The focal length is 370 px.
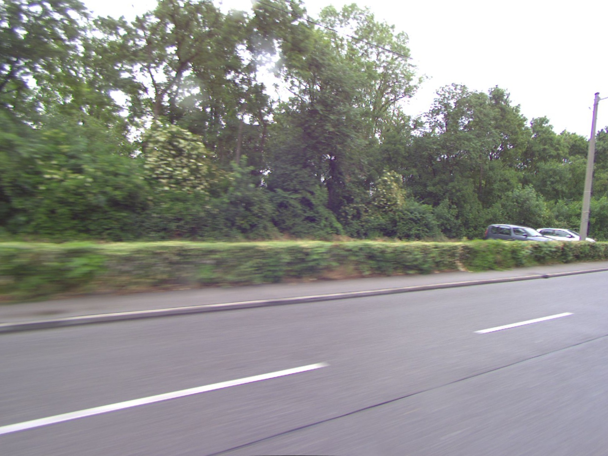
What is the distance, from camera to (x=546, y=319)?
21.3 ft

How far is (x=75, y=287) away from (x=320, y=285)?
5.13 meters

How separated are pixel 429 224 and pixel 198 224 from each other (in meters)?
20.5

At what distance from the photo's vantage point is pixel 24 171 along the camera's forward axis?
16509 millimetres

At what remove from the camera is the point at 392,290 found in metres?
9.15

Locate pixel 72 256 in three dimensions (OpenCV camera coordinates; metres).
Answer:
(-4.33, 0.51, 6.89)

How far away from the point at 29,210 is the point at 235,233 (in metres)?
10.00

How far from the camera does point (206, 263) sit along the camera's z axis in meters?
8.34

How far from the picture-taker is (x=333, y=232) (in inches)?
1062

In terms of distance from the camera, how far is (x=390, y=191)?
99.6 feet

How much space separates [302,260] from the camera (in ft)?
32.1

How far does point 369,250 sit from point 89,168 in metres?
13.6

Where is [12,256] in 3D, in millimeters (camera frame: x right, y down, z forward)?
(-5068, 476, 6405)

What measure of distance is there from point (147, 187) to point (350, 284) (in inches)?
526

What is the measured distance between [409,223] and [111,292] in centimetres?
2656

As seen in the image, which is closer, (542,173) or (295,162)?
(295,162)

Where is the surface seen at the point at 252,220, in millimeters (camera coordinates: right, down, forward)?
(-3164, -436, 22903)

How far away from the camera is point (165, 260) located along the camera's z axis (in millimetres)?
7929

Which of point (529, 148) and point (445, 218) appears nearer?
point (445, 218)

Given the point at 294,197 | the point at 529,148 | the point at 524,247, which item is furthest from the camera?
the point at 529,148

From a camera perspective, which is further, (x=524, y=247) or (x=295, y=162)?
(x=295, y=162)

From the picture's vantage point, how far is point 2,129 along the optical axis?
16.0 meters

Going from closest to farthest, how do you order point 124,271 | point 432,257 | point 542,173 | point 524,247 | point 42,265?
point 42,265
point 124,271
point 432,257
point 524,247
point 542,173
